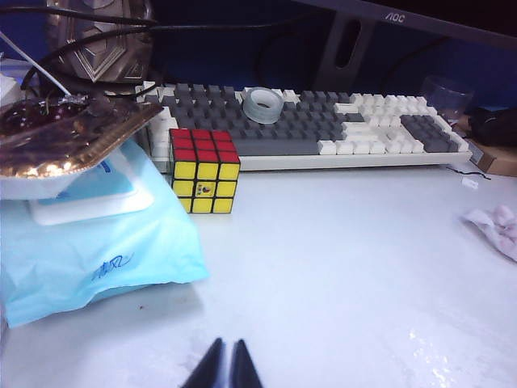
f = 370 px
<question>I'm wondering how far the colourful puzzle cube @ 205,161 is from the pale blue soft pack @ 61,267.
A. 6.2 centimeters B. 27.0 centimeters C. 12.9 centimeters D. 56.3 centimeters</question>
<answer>C</answer>
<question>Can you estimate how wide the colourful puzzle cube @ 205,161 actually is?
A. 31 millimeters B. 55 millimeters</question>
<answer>B</answer>
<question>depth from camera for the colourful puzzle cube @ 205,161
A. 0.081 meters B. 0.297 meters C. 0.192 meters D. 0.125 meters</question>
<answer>B</answer>
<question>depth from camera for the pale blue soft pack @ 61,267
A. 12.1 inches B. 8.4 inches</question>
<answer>B</answer>
